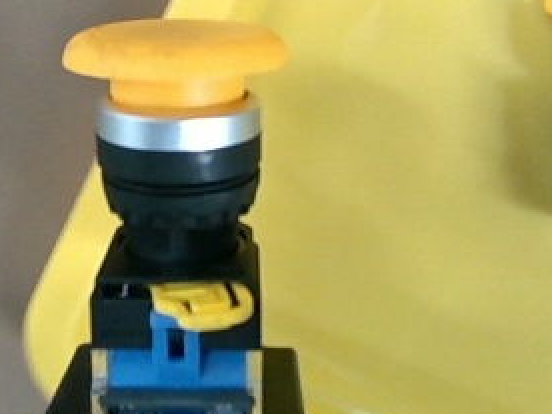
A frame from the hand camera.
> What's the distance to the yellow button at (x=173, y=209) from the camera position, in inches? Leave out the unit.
5.2
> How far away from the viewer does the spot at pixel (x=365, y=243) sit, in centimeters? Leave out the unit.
25.1
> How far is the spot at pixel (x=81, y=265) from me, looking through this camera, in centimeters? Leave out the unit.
22.4
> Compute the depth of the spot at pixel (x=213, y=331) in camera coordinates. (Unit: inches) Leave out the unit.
5.3
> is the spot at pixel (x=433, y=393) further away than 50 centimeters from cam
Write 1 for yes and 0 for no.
0
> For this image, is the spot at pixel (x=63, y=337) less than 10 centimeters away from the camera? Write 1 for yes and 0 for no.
0
